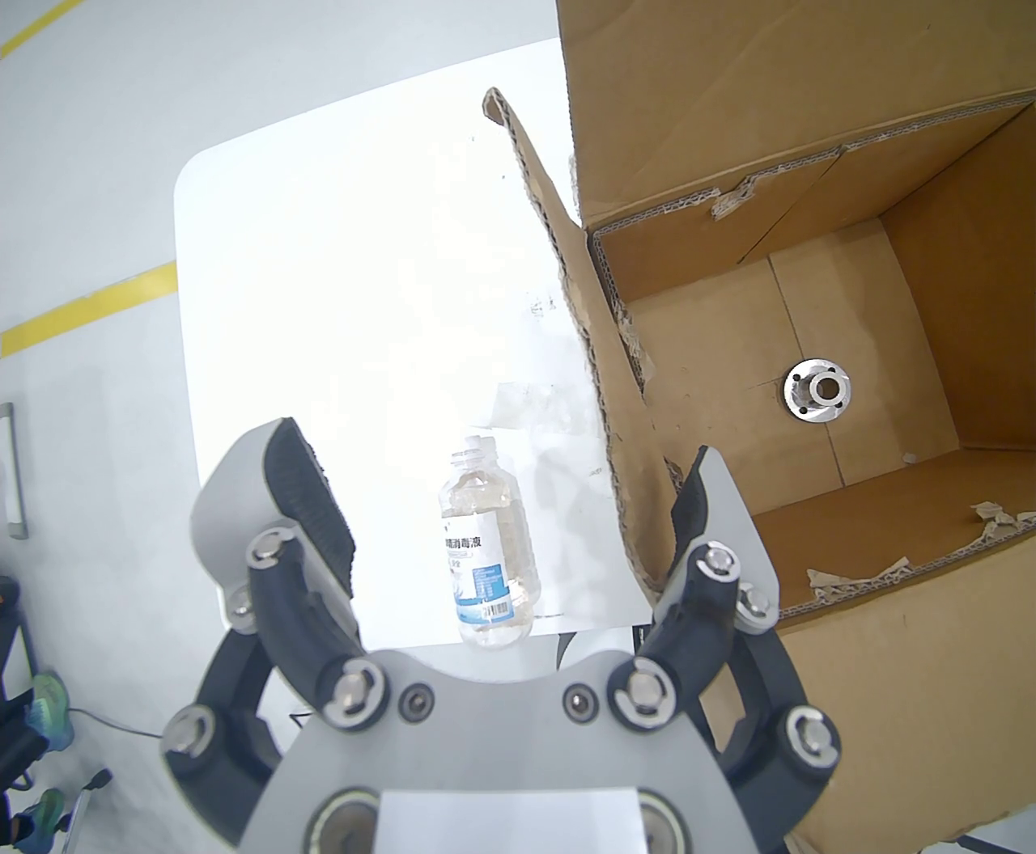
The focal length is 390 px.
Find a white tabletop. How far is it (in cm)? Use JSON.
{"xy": [323, 284], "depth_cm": 40.3}
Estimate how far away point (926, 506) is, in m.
0.245
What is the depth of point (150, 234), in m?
1.144
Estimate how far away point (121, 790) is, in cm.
113.7
